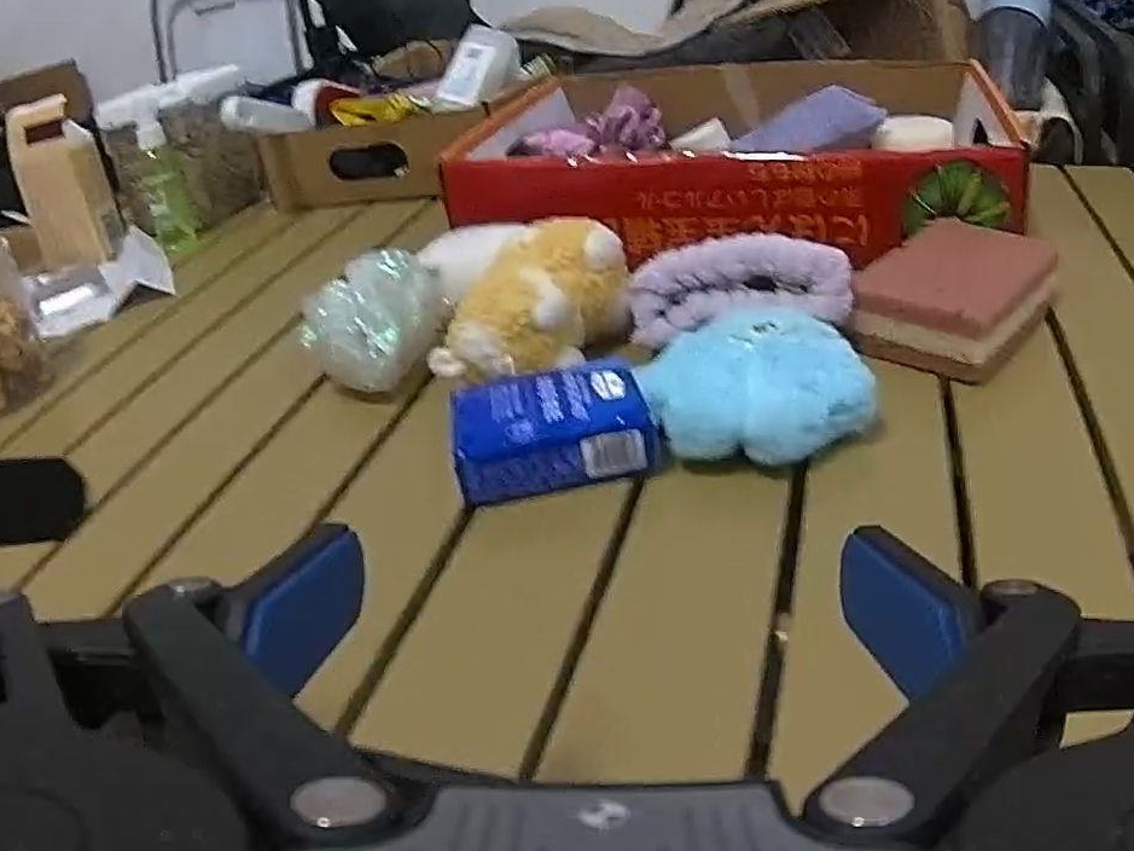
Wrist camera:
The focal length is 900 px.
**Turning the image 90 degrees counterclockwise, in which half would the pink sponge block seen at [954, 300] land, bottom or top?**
top

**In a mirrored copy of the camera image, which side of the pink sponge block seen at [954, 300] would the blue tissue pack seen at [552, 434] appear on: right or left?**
right

